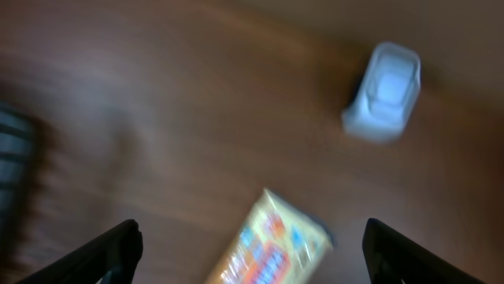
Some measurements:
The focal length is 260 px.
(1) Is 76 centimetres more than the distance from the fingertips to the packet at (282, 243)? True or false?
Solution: True.
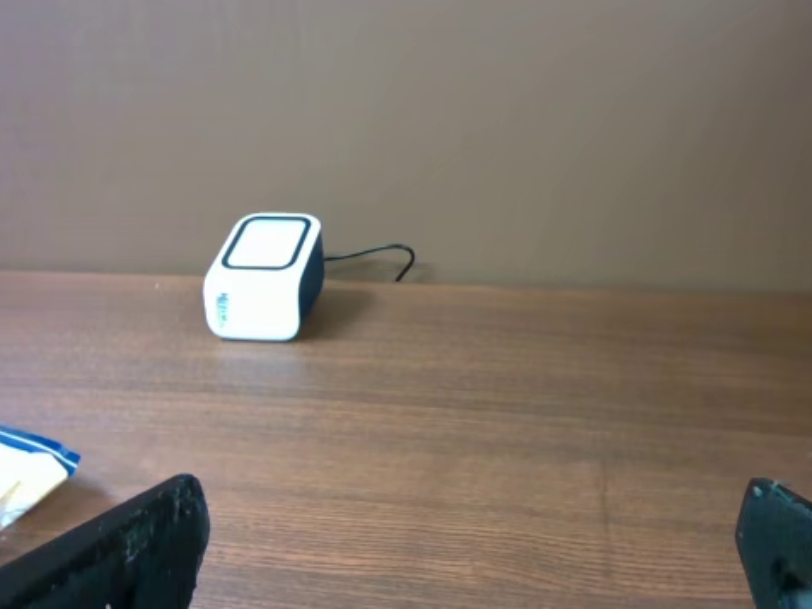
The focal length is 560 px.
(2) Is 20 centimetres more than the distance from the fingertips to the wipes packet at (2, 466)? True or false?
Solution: False.
